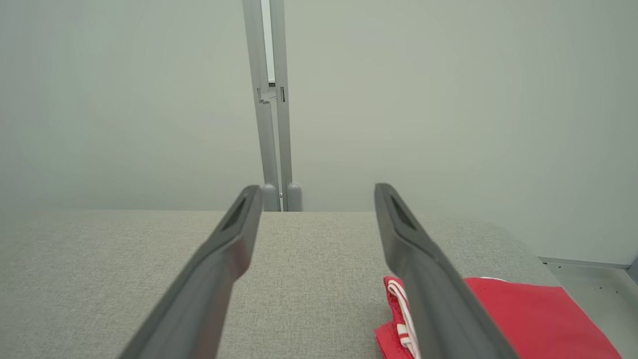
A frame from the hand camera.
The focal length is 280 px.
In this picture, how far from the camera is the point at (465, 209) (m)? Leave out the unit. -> 0.766
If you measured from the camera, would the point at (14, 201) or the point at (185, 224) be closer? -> point at (185, 224)
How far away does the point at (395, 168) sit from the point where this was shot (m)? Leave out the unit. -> 0.728
